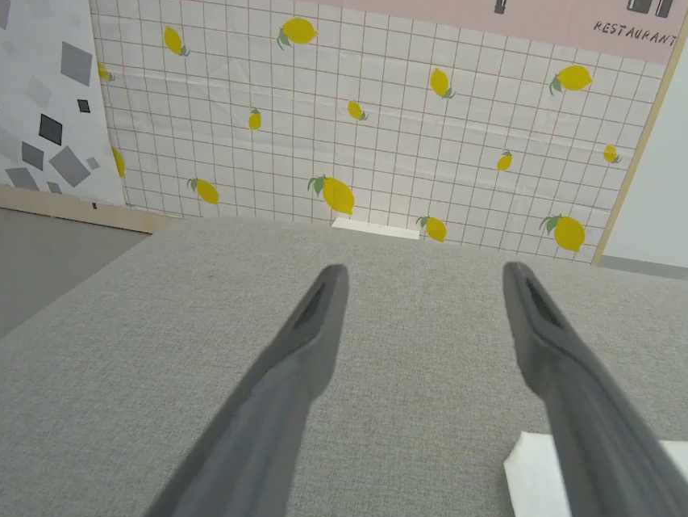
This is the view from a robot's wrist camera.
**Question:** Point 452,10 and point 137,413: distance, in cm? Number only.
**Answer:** 85.3

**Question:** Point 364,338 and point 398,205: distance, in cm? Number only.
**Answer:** 71.0

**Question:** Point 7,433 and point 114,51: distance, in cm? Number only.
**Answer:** 97.2

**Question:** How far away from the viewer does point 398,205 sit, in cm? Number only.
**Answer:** 99.2

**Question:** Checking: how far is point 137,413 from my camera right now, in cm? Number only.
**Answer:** 26.4

